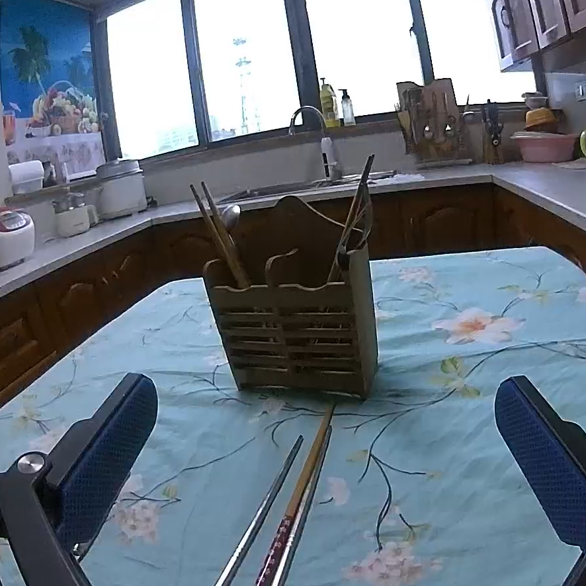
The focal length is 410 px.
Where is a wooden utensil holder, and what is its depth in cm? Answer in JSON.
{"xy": [287, 334], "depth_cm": 37.5}
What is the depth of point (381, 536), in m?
0.21
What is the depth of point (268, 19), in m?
2.06
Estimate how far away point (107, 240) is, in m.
1.39
